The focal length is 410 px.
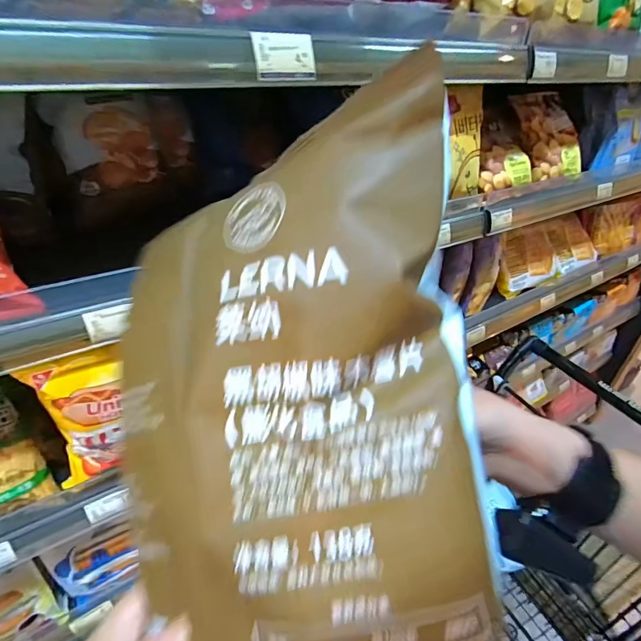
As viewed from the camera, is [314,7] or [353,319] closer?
[353,319]

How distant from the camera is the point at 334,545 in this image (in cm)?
12.2

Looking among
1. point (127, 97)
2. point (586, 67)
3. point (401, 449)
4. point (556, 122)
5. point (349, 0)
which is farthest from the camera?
point (556, 122)

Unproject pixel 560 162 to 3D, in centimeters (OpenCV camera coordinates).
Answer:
(50.7, -33.3, 83.7)

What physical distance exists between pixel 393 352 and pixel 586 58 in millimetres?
809

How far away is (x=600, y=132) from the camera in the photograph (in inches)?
36.26

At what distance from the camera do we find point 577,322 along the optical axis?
1.32 meters

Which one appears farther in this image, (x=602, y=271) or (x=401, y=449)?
(x=602, y=271)

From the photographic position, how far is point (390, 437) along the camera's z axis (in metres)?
0.13

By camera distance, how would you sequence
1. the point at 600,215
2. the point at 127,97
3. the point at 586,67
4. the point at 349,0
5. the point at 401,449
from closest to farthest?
the point at 401,449 → the point at 349,0 → the point at 127,97 → the point at 586,67 → the point at 600,215

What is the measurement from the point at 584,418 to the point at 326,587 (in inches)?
80.62

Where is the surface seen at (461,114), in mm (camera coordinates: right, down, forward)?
(219, -317, 621)

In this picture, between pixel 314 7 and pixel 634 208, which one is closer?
pixel 314 7

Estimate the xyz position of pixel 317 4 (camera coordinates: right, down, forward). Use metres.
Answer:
(-0.002, -0.345, 0.447)

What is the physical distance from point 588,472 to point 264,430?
239 millimetres

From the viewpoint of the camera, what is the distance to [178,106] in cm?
65.4

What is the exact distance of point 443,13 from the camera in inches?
22.34

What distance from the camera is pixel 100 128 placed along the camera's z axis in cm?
55.8

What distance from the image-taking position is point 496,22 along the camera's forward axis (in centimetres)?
55.3

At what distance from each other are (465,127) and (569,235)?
0.72m

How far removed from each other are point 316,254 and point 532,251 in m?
1.13

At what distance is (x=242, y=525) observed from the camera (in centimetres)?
13.1

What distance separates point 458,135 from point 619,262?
969 mm
